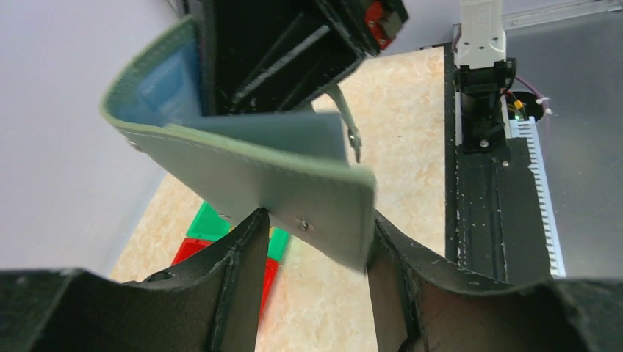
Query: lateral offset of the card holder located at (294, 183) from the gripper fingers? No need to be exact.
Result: 7 millimetres left.
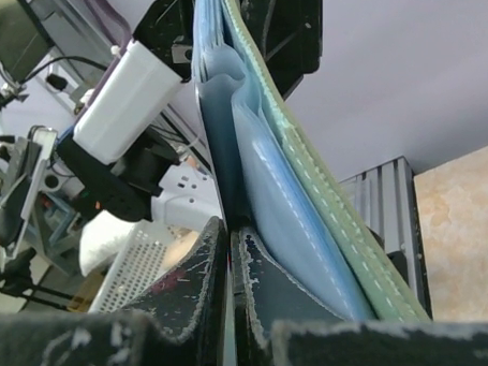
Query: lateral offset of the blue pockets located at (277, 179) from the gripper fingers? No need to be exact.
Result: 12 millimetres right.
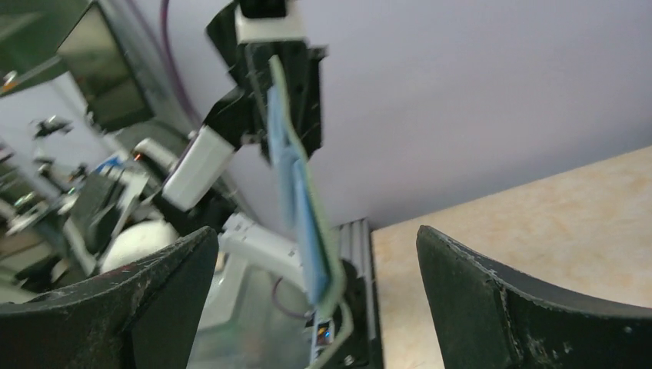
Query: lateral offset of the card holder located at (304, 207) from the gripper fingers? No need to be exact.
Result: 9 millimetres left.
